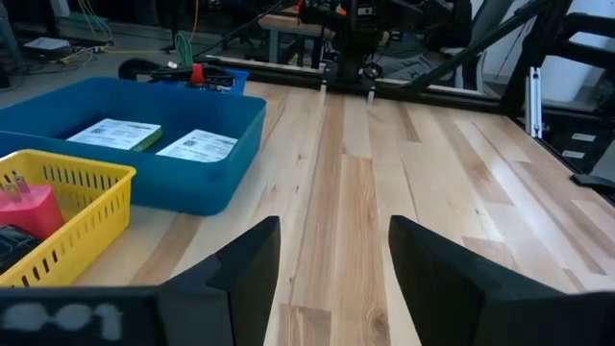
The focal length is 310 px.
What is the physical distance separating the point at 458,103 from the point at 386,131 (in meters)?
0.263

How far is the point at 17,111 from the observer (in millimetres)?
338

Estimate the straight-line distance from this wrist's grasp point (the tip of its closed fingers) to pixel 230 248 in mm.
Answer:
43

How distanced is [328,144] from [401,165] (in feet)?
0.375

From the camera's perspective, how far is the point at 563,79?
4034mm

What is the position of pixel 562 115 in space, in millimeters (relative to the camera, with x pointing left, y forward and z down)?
(-561, 682, -134)

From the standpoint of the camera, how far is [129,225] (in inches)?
11.52

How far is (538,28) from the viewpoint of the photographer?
0.611 metres

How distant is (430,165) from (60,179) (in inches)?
17.62

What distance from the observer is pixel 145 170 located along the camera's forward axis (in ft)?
0.941

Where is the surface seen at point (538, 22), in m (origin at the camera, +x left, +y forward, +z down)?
(-0.453, 0.607, -0.303)

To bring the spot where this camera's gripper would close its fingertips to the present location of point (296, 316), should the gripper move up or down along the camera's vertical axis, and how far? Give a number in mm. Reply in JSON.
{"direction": "down", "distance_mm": 86}

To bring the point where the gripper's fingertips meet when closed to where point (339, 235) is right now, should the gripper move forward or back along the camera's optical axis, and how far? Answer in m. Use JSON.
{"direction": "forward", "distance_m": 0.202}

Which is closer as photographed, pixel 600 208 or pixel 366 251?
pixel 366 251

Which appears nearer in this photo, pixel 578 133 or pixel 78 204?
pixel 78 204

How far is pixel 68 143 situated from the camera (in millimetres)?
281

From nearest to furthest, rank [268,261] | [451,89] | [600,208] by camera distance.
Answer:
[268,261]
[600,208]
[451,89]

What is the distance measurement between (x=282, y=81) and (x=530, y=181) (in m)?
0.524

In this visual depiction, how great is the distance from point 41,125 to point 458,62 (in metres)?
0.721

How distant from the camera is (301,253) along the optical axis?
28.7 centimetres

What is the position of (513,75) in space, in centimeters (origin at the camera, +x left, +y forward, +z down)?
(-44.2, 66.7, -21.8)

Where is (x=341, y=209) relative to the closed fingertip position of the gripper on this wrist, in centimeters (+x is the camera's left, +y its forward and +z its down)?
(-2.6, 23.9, 1.8)

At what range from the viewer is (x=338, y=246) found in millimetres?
299

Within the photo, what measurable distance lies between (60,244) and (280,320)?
16.1 cm

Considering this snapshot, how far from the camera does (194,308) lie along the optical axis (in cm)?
4.3

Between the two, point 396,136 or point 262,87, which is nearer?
point 396,136

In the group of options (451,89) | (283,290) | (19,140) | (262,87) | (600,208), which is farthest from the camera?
(451,89)
